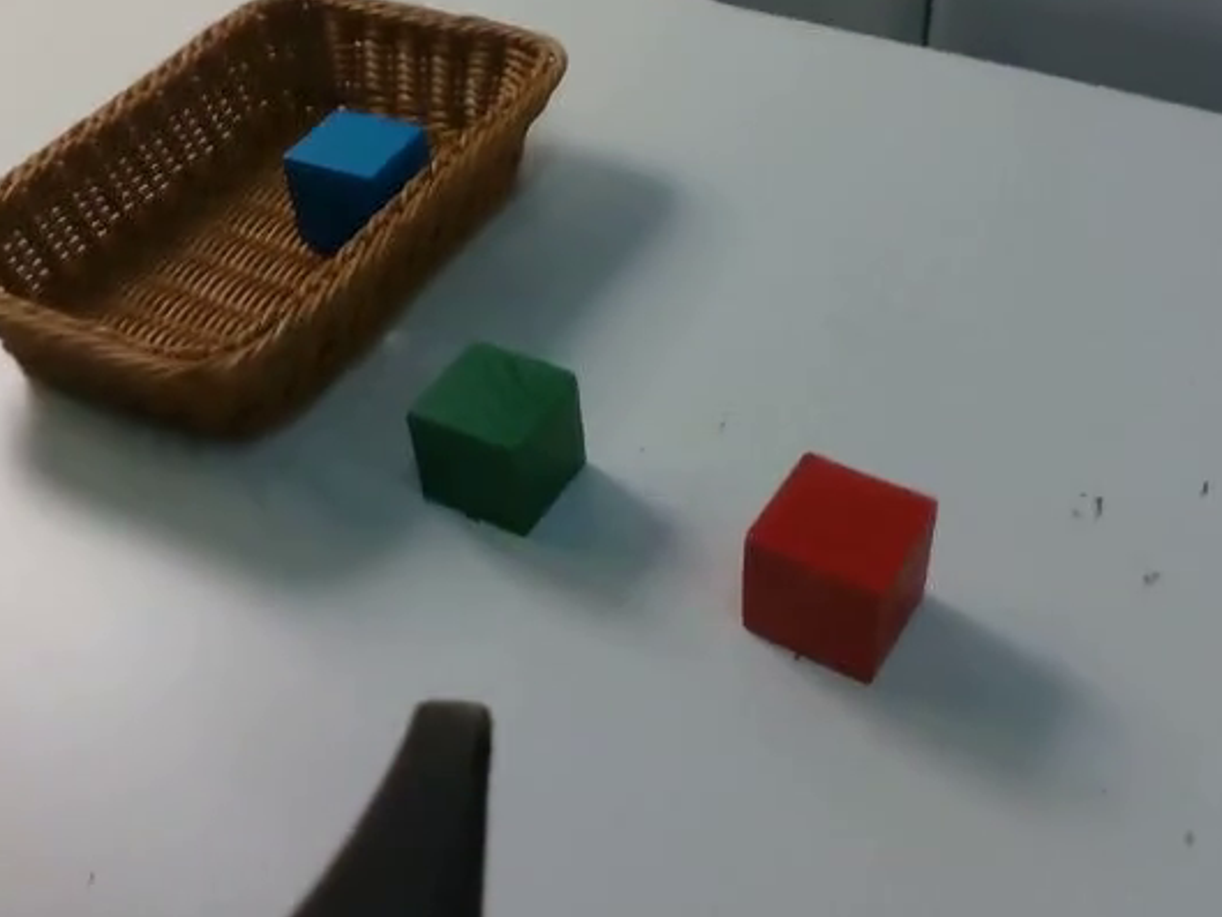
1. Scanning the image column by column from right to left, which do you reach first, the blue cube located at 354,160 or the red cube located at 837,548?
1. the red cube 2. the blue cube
1
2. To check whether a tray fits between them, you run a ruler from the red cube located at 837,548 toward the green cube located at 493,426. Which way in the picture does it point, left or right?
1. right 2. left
2
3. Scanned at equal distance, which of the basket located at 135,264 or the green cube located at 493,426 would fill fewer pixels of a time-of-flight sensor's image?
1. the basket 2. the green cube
2
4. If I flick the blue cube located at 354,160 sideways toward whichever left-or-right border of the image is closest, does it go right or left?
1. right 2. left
2
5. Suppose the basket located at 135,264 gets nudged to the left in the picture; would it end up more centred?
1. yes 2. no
2
